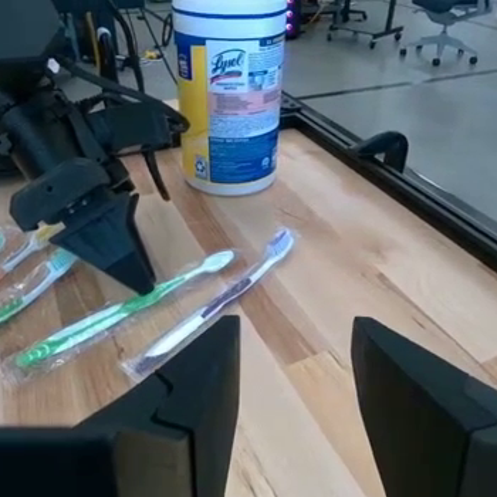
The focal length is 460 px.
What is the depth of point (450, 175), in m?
2.49
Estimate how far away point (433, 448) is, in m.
0.07
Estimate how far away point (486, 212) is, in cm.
219.0
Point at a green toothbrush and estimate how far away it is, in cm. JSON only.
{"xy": [108, 317], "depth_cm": 35.2}
